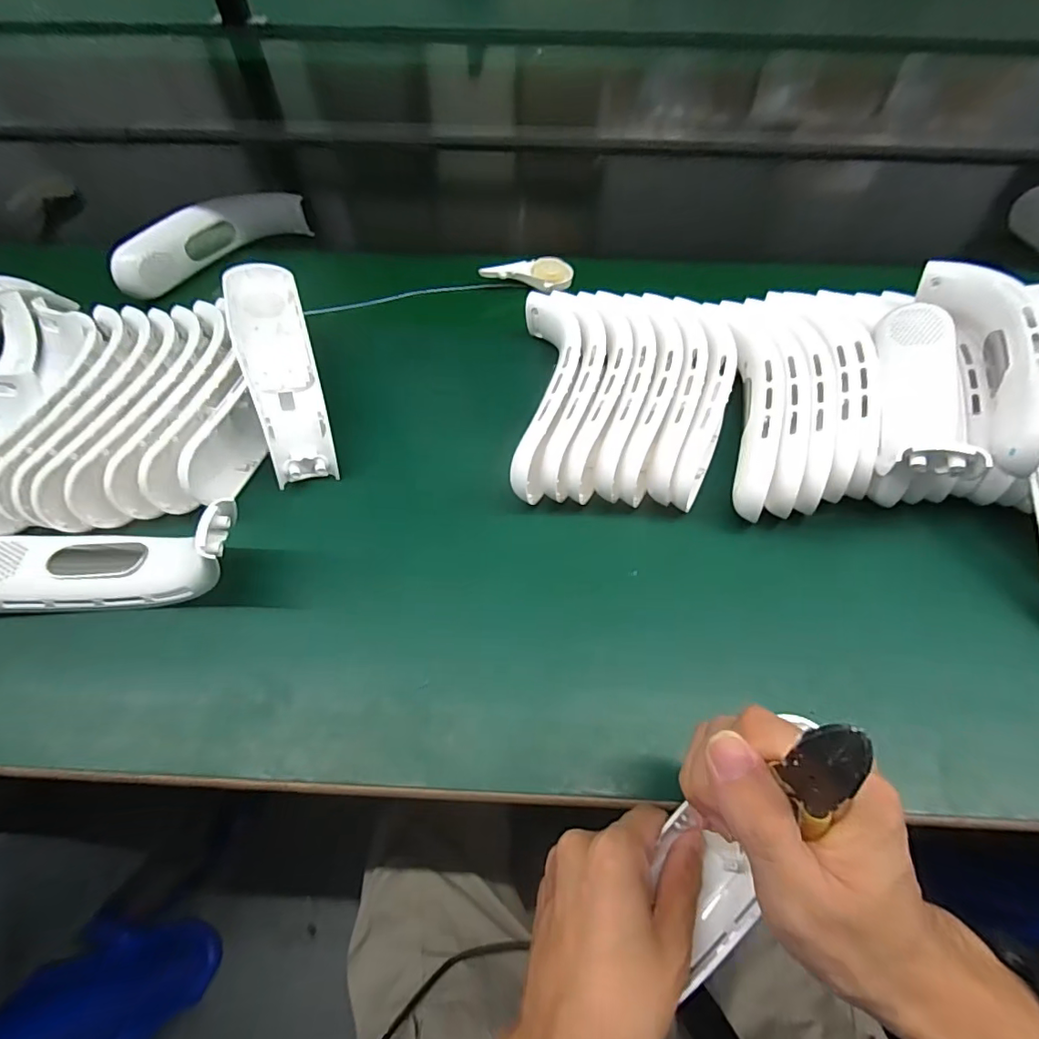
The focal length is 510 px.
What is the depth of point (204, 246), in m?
0.504
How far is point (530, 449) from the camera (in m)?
0.380
